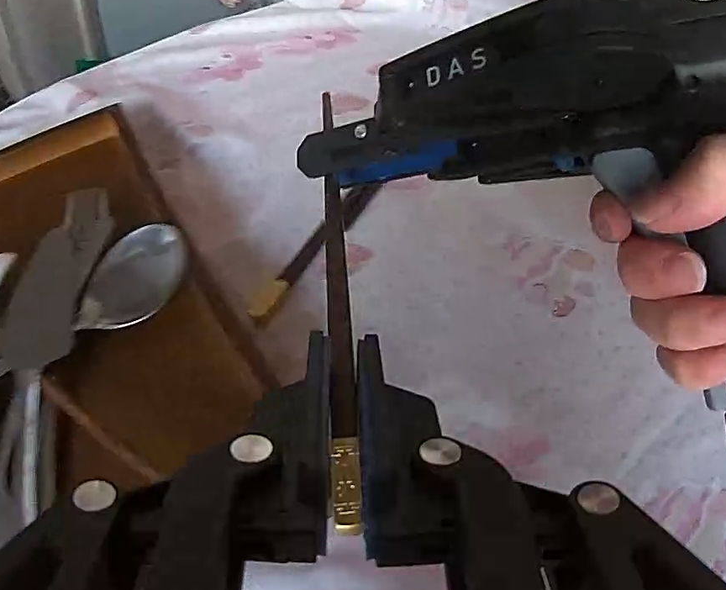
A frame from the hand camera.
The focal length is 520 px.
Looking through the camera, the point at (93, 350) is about 20.3 centimetres away.
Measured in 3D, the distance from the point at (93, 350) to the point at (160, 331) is 3.2 centimetres.
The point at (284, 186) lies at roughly 28.6 centimetres from the camera.
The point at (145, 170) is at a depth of 25.4 centimetres.
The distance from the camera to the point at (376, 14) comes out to 43.7 centimetres.
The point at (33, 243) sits 24.1 centimetres from the camera.
